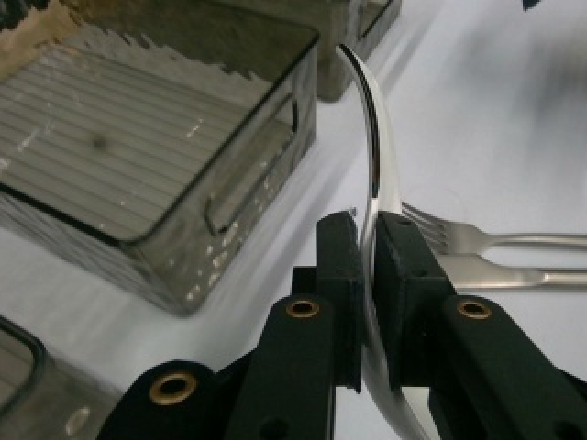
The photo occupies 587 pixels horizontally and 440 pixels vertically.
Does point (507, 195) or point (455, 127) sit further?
point (455, 127)

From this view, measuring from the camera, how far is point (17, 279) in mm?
227

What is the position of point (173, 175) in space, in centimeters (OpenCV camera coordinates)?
(-7.6, -2.9, 26.2)

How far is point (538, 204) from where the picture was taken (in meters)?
0.240

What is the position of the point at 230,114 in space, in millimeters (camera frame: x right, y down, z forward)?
(-45, -76, 291)

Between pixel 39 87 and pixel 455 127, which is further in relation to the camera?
pixel 39 87

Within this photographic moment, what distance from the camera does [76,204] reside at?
0.826 ft

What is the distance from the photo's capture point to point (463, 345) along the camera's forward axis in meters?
0.060

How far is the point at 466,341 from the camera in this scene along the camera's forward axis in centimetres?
6.0

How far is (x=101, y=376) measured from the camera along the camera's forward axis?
0.197 meters

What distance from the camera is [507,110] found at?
285 mm

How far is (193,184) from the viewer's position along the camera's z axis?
0.160 m

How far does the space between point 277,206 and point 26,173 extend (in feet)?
0.531

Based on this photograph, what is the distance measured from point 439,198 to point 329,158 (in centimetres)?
7.6

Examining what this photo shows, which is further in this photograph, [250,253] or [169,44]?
[169,44]

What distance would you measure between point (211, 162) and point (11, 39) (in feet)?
0.877

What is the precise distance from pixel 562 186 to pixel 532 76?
0.113 m

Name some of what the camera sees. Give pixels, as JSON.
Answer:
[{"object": "spoon", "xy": [375, 138]}]
